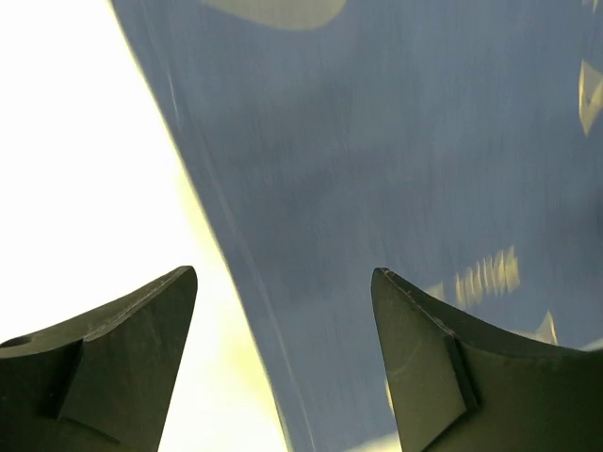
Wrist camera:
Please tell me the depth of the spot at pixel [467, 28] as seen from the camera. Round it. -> 30 cm from the camera.
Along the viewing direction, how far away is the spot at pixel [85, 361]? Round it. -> Estimated at 7 cm.
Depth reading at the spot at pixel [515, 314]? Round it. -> Roughly 40 cm from the viewpoint.
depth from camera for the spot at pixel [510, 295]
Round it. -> Estimated at 39 cm.
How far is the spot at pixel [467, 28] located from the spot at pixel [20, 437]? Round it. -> Roughly 37 cm in a straight line.
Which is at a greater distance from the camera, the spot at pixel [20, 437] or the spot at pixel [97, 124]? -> The spot at pixel [97, 124] lies farther out.
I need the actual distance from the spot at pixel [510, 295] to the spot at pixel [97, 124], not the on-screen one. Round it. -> 41 cm
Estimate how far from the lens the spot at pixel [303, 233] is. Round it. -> Somewhere near 31 cm.
